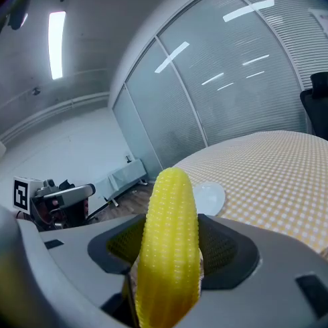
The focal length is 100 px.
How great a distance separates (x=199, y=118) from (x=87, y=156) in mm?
2672

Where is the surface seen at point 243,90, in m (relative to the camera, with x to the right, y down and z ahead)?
(0.679, -0.651, 0.624)

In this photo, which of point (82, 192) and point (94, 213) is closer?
point (82, 192)

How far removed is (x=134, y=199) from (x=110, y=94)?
2.675m

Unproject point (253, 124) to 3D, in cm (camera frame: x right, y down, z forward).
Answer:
(80.7, -36.5, 69.8)

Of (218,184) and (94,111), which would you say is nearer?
(218,184)

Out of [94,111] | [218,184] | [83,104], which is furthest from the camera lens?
[94,111]

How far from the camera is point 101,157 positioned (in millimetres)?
2481

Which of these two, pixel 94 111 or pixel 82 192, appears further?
pixel 94 111

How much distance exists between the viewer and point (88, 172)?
2.289 meters

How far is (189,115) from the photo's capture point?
1129 millimetres

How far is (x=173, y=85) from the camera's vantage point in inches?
41.78

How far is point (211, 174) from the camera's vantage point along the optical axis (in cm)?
42.1

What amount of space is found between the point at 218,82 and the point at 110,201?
3.172 metres

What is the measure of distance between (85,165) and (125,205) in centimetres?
146.3

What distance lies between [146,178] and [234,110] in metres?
2.567

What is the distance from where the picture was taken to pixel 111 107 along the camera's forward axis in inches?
96.61

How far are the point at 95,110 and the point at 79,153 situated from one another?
122.1 centimetres

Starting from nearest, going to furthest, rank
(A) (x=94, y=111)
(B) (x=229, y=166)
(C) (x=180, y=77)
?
(B) (x=229, y=166) → (C) (x=180, y=77) → (A) (x=94, y=111)

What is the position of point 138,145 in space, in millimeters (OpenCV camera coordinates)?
(-585, -428, 2321)

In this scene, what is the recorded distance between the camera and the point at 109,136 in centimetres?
256.3

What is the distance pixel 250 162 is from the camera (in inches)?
13.83

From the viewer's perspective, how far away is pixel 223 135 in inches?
37.62
